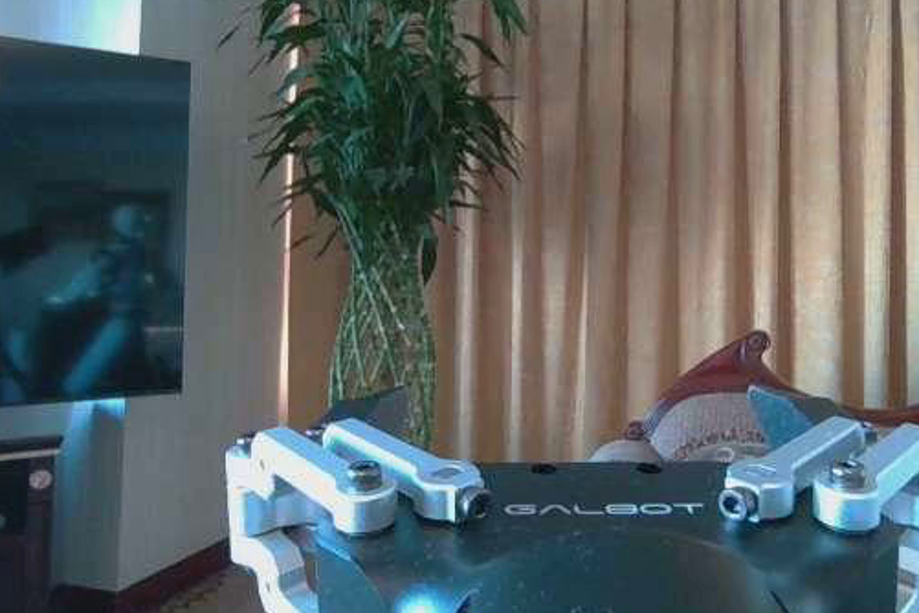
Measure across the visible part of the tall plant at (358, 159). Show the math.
Physical span ≈ 74.5 cm
Opposite edges: (260, 153), (516, 171)
Span in pixels = √((516 − 260)² + (171 − 153)²) = 257 px
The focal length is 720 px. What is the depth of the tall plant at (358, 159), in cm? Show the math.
Depth = focal length × physical span / span in pixels = 720 × 74.5 / 257 = 208.7 cm
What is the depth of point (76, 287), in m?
1.877
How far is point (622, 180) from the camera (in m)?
2.576
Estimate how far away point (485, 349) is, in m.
2.681
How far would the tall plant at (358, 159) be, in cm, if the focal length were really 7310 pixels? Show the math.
Depth = focal length × physical span / span in pixels = 7310 × 74.5 / 257 = 2119.0 cm
